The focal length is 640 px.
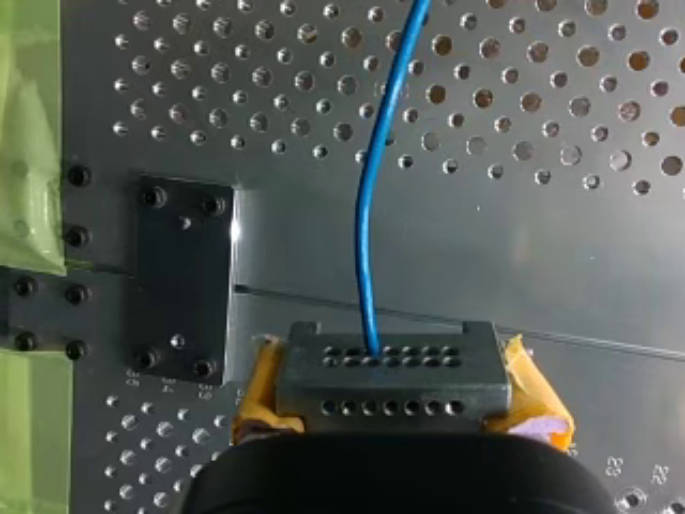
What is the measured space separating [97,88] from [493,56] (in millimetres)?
186

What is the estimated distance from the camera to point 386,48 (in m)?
0.28

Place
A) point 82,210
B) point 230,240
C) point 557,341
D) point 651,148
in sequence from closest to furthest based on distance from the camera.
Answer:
point 651,148, point 557,341, point 230,240, point 82,210

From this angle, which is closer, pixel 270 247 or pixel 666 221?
pixel 666 221

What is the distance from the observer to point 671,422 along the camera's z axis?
10.84 inches

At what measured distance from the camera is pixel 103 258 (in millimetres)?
332

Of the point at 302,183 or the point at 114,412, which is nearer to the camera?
the point at 302,183

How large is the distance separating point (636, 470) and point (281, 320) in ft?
0.58

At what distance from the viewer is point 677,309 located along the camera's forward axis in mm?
268

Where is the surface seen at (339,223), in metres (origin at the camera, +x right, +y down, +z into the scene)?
(-0.001, -0.015, 0.299)

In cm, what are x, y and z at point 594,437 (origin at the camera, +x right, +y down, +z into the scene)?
(11.4, 8.2, 28.5)

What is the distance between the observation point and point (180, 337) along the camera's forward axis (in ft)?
1.06

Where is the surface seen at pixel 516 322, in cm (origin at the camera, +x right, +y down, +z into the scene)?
(7.9, 2.9, 28.6)

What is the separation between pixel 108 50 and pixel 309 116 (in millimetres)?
102

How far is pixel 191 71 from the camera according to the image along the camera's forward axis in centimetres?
30.6

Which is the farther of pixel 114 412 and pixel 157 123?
pixel 114 412

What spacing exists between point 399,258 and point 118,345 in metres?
0.15

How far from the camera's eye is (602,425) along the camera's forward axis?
28.3cm

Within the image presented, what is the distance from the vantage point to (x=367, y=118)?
289 mm

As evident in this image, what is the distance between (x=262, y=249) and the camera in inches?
12.24

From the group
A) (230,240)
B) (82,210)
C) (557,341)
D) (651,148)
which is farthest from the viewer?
(82,210)

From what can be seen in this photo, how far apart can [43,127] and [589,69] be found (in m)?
0.26

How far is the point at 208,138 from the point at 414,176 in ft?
0.33
